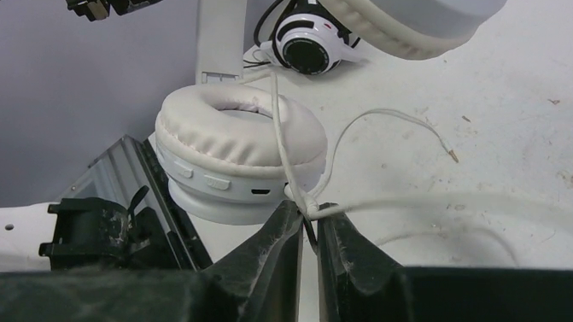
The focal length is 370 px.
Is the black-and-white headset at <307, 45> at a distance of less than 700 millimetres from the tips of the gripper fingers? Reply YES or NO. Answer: YES.
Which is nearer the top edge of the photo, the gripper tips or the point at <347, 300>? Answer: The gripper tips.
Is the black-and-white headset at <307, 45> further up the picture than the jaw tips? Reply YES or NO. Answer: YES.
